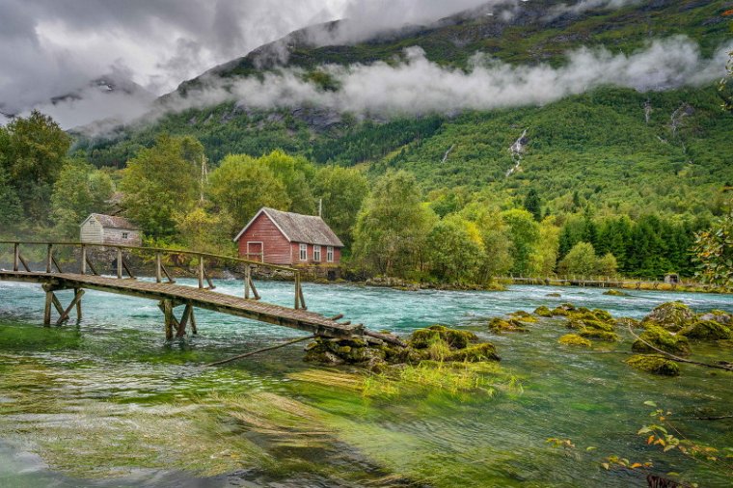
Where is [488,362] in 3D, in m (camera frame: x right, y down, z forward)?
(3.53, 3.42, 13.61)

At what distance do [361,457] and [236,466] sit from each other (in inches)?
66.2

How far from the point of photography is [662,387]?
38.5 ft

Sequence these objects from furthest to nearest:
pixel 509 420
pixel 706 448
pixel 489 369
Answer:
pixel 489 369 > pixel 509 420 > pixel 706 448

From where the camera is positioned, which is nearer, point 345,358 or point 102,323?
point 345,358

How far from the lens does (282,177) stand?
76.3 meters

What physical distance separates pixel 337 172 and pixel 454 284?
3530 cm

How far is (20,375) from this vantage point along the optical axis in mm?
10133

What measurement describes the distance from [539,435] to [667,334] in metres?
12.4

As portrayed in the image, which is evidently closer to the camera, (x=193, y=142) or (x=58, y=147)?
(x=58, y=147)

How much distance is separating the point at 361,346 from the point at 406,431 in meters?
5.50

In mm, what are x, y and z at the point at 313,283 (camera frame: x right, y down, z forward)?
(-5957, 4427, 53312)

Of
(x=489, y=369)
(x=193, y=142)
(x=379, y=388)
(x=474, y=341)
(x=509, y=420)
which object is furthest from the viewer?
(x=193, y=142)

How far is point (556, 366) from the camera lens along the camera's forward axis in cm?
1367

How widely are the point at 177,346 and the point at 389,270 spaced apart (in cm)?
3968

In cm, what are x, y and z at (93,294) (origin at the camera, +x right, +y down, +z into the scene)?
(-1792, 332, 3083)

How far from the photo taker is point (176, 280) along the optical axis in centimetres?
4516

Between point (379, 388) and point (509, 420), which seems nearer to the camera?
point (509, 420)

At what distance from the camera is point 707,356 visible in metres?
16.1

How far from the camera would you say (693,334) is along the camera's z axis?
20.5 meters

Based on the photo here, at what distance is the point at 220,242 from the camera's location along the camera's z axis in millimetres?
59656

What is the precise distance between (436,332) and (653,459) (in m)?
8.64

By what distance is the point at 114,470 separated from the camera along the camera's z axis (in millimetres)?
5785
